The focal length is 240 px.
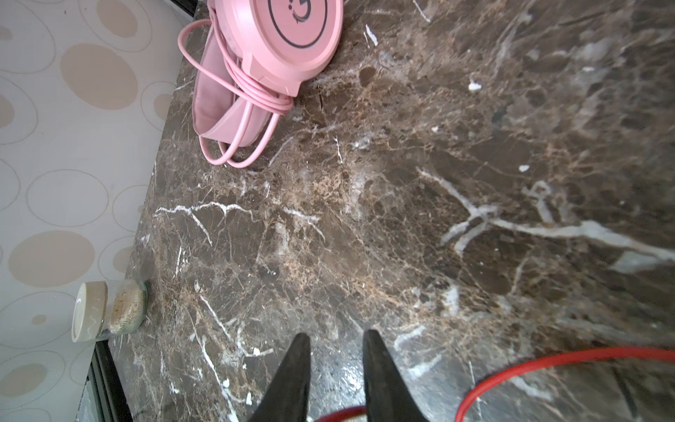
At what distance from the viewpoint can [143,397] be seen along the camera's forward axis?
34.9 cm

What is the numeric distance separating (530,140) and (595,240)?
5.3cm

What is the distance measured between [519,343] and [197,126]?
33.2 centimetres

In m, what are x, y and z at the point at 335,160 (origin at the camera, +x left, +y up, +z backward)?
(0.001, 0.039, -0.204)

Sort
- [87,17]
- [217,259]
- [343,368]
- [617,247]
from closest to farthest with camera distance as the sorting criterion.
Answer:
[617,247] → [343,368] → [217,259] → [87,17]

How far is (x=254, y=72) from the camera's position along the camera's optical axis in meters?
0.188

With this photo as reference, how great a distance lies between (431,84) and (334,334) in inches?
7.18

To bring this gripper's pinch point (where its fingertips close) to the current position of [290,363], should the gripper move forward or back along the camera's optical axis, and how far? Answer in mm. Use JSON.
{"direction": "back", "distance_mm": 20}

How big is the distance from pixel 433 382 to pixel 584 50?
18.3 centimetres

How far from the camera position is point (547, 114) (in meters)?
0.124

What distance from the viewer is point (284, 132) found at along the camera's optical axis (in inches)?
9.93

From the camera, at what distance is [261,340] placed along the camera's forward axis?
221 millimetres

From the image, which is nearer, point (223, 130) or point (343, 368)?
point (343, 368)

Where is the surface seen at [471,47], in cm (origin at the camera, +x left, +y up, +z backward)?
(-8.7, 9.7, -15.2)

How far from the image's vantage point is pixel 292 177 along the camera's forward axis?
9.18 inches

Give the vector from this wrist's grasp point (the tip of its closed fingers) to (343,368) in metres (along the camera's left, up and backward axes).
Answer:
(-0.005, -0.057, -0.075)

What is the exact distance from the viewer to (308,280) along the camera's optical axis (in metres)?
0.200

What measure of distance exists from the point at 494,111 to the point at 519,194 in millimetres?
48

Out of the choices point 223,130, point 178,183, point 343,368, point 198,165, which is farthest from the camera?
point 178,183

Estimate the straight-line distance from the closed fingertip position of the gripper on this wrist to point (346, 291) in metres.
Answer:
0.084

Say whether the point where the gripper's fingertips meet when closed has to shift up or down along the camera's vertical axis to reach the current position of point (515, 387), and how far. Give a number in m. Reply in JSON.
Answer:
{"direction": "down", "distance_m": 0.031}

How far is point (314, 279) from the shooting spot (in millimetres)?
197

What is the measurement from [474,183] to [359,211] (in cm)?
7.8

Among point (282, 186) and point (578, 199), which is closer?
point (578, 199)

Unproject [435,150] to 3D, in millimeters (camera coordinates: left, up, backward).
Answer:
(-65, 36, -156)

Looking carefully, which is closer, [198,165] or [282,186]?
[282,186]

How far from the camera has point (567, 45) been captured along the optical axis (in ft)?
0.407
